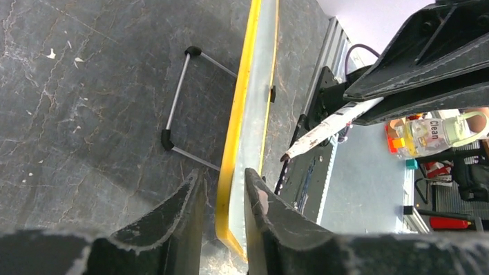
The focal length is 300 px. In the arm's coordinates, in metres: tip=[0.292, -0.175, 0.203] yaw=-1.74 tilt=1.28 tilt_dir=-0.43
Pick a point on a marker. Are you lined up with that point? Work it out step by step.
Marker: pixel (347, 114)
Spot straight below the gripper: (223, 175)
Gap right in the picture ≈ 0.057 m
Gap up in the picture ≈ 0.035 m
Picture right, in the arm's axes = (cos(yaw), sin(yaw)) = (cos(-1.74), sin(-1.74)) = (-0.168, -0.986)
Picture up, in the arm's axes = (-sin(yaw), cos(yaw)) = (0.986, -0.168)
Move = gap right × picture right + gap up × picture up = 0.057 × (-0.168, -0.986) + 0.035 × (0.986, -0.168) = (0.025, -0.062) m
Target = tip + move = (0.292, -0.175) + (0.025, -0.062) = (0.317, -0.237) m
Distance to move = √(0.025² + (-0.062)²) = 0.067 m
Lined up (within 0.02 m)? 0.067 ≥ 0.02, so no
